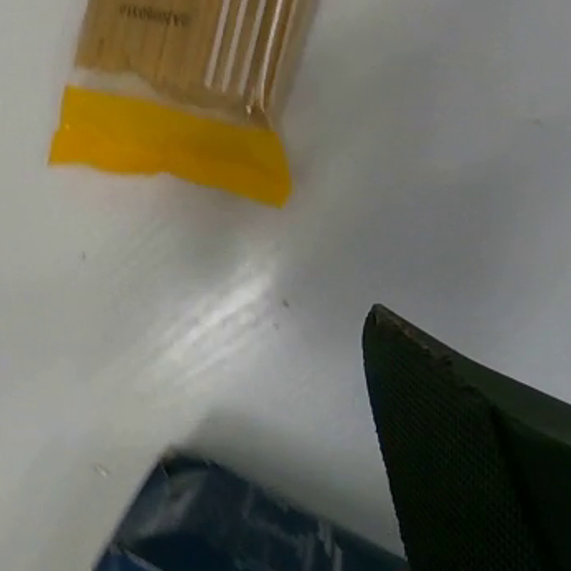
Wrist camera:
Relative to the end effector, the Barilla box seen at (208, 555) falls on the right.
